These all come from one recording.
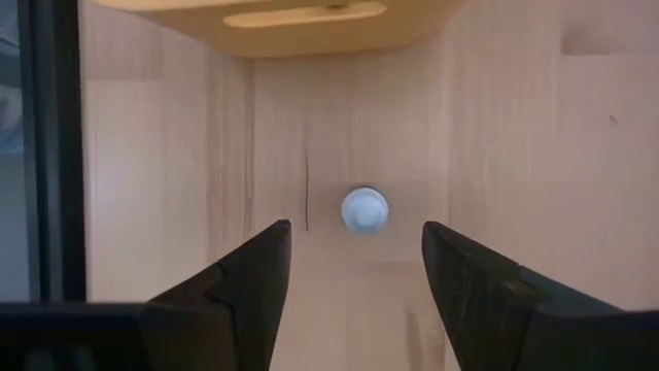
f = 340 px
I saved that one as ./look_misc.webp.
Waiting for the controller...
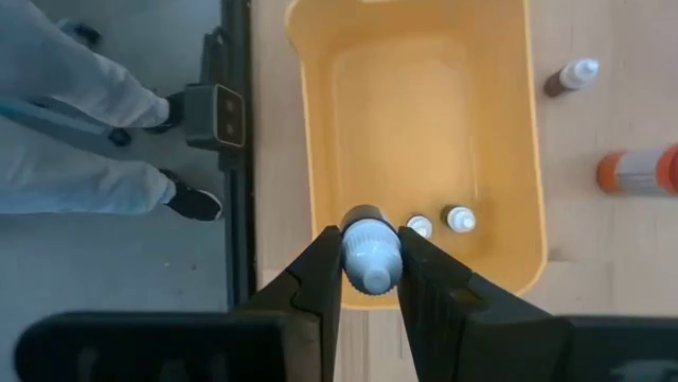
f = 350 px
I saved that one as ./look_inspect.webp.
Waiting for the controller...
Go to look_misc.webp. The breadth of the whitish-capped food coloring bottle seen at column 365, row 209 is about two centimetres.
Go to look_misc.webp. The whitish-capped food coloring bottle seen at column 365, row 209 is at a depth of twelve centimetres.
